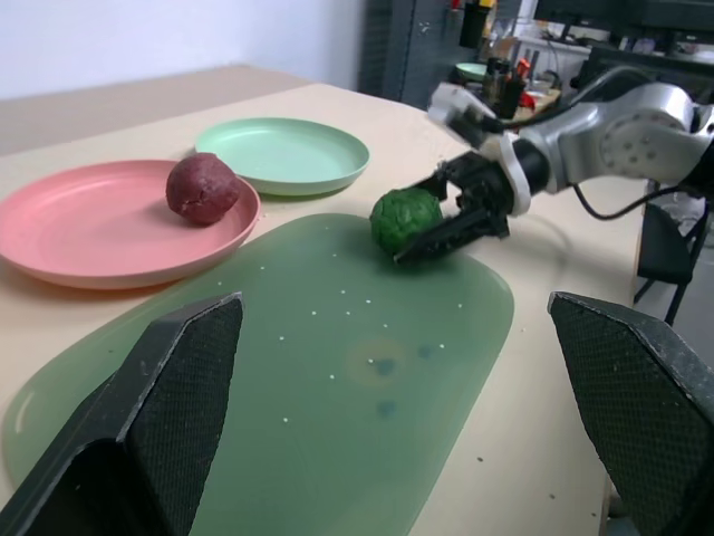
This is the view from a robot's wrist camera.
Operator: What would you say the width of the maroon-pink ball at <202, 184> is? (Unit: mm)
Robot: 53 millimetres
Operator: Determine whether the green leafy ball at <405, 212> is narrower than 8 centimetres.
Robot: Yes
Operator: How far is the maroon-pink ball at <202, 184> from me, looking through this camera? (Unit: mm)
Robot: 346 millimetres
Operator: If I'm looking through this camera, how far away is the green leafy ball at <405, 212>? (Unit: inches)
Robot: 13 inches
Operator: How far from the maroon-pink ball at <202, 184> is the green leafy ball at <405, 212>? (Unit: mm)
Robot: 160 millimetres
